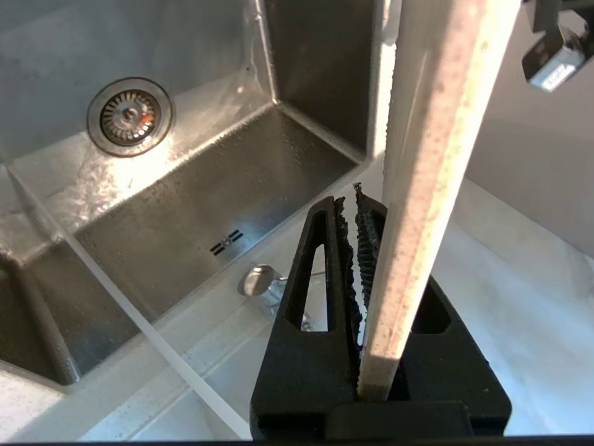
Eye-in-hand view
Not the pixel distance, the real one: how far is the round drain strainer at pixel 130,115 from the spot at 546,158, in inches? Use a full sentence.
As the crow flies, the round drain strainer at pixel 130,115 to the spot at 546,158 is 24.5 in.
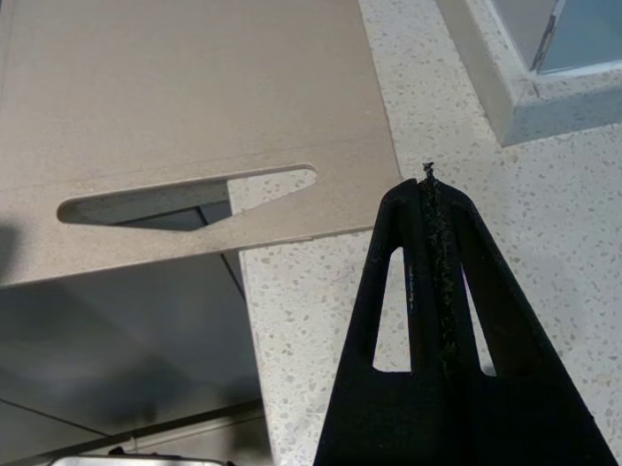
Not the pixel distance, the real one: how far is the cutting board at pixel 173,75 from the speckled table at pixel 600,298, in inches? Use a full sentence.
As the crow flies, the cutting board at pixel 173,75 to the speckled table at pixel 600,298 is 12.0 in.
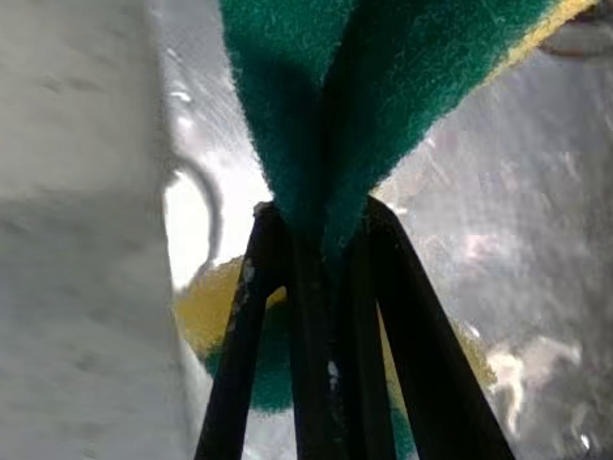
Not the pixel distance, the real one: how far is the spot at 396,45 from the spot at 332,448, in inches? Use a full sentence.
As the crow flies, the spot at 396,45 to the spot at 332,448 is 1.8 in.
